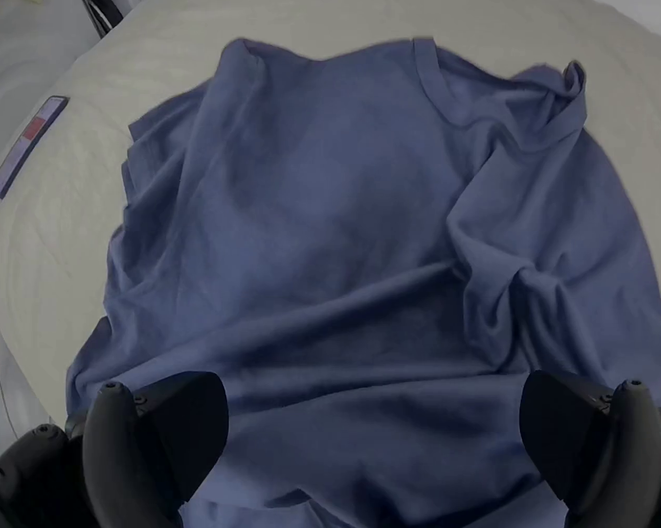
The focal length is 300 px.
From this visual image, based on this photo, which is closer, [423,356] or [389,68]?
[423,356]

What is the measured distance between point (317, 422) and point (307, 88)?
8.52 inches

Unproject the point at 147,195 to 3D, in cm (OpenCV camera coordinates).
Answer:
(-11.7, -3.9, 16.4)

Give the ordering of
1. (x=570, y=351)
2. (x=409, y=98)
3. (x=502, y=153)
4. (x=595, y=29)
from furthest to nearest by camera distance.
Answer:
(x=595, y=29), (x=409, y=98), (x=502, y=153), (x=570, y=351)

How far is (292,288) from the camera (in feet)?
0.484

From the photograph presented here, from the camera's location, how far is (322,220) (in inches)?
6.11

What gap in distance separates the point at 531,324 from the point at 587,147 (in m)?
0.154

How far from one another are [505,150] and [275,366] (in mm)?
181

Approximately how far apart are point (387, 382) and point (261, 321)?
65mm

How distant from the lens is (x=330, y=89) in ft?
0.641

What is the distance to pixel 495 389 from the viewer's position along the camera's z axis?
118mm

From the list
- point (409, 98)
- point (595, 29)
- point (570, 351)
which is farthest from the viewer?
point (595, 29)

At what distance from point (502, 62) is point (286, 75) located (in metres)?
0.199

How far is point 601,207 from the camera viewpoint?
0.465 feet

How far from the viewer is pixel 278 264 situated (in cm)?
14.9

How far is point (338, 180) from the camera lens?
163mm

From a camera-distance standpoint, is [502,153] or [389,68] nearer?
[502,153]

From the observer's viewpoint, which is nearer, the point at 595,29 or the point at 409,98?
the point at 409,98

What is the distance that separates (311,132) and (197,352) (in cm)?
14.5

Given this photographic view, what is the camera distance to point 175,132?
0.636ft

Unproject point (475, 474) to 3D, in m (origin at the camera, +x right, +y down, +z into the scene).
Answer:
(0.067, 0.108, 0.113)

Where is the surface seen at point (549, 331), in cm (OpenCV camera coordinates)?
(11.2, 3.9, 12.5)

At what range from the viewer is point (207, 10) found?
0.289 metres
